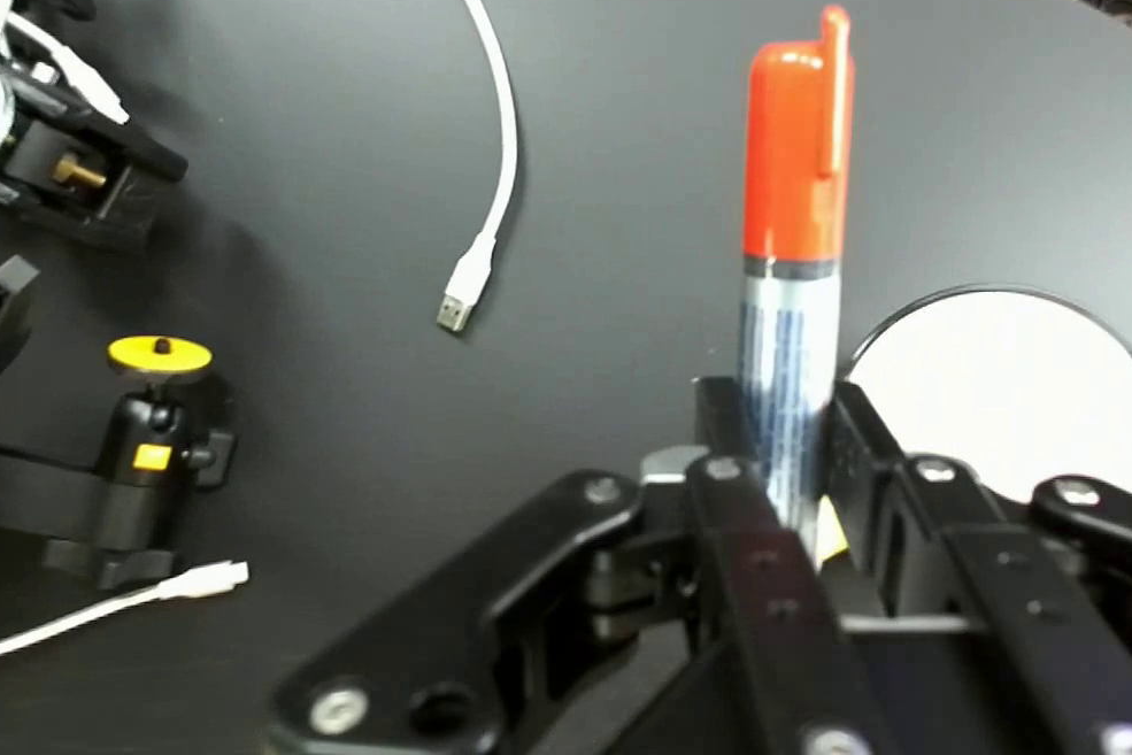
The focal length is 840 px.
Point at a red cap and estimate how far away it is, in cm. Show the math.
Pixel: (800, 92)
Edges: (792, 260), (803, 42)
Size in pixels = sqrt((803 - 792)^2 + (260 - 42)^2) = 218 px
Physical size ≈ 3.7 cm
Depth = focal length * physical size / size in pixels = 840 * 3.7 / 218 = 14.3 cm
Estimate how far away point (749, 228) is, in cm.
15.3
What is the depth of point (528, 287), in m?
0.35
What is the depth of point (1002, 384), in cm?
23.9
